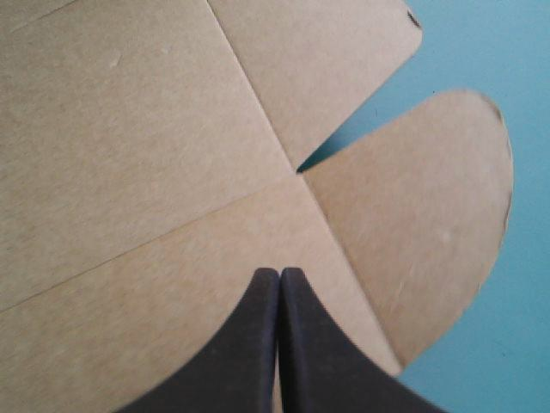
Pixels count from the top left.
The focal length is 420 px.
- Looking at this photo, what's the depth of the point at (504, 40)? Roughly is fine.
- 37 cm
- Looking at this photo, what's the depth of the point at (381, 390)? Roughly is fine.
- 7 cm
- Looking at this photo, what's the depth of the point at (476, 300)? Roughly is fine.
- 26 cm
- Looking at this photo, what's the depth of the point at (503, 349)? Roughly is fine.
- 24 cm
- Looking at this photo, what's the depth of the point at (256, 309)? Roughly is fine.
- 9 cm
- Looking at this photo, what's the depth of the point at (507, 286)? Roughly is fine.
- 26 cm
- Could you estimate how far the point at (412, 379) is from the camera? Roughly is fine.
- 23 cm
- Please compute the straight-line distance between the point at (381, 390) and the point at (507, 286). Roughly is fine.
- 23 cm
